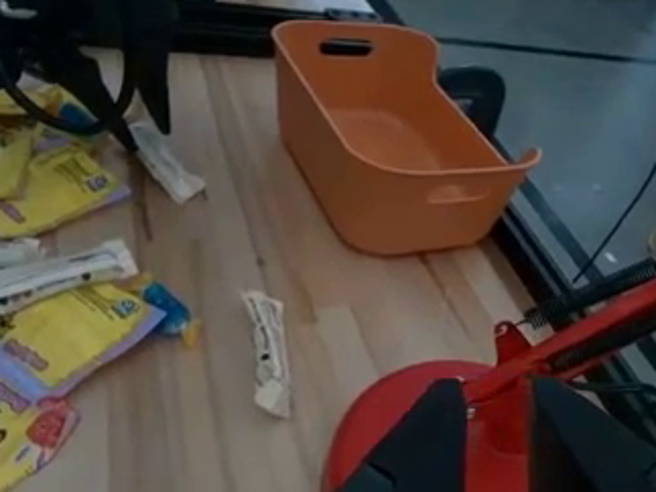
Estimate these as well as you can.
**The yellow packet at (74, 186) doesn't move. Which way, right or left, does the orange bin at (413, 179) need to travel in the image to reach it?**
left

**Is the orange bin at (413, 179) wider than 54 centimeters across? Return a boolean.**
false

